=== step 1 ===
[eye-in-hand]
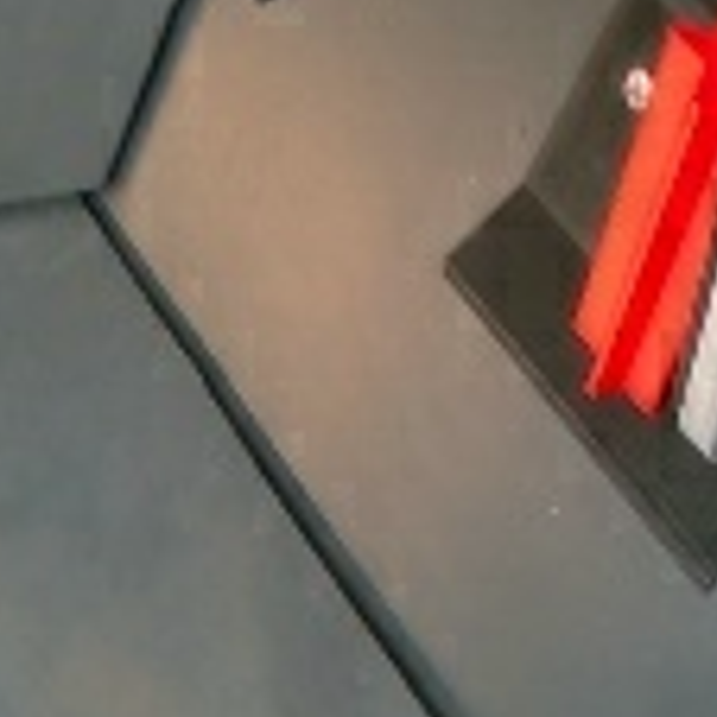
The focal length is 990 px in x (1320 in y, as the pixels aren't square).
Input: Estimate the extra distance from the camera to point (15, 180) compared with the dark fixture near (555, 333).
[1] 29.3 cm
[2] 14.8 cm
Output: 2
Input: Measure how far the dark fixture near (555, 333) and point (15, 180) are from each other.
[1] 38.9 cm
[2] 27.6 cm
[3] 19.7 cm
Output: 2
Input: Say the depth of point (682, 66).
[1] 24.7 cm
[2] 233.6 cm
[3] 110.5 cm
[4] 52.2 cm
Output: 1
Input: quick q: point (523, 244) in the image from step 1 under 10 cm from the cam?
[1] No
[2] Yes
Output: 1
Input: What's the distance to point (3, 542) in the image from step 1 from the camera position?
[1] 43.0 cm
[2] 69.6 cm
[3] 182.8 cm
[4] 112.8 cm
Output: 1
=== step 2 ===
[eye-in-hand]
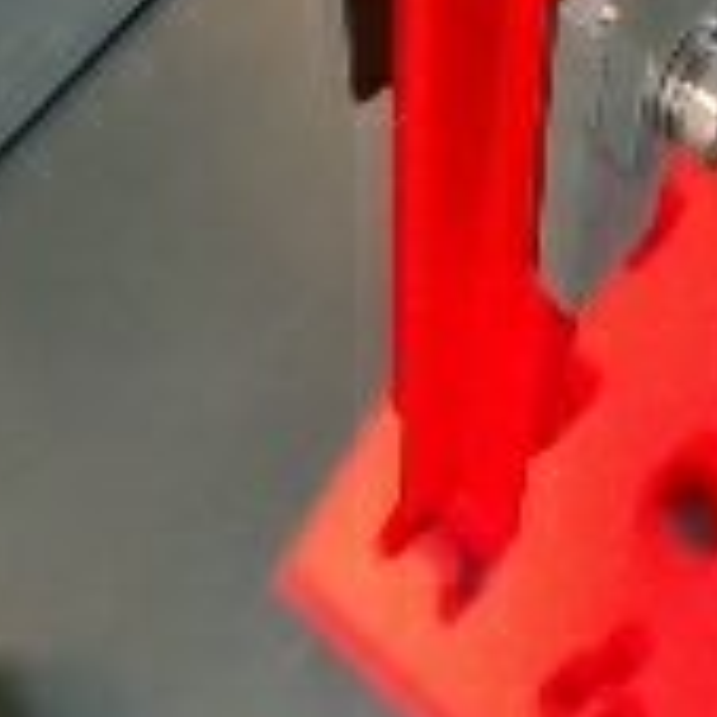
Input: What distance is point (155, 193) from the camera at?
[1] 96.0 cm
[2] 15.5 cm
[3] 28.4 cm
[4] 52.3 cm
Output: 4
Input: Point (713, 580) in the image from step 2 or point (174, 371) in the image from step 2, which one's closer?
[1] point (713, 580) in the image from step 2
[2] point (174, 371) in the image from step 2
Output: 1
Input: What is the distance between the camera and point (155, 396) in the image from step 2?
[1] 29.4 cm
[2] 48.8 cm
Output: 2
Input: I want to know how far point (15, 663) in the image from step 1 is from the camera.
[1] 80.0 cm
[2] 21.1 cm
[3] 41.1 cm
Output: 3
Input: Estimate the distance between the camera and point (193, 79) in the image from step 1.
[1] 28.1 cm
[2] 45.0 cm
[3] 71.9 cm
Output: 2
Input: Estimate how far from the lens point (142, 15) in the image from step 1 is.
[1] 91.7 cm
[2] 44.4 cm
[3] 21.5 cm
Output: 2
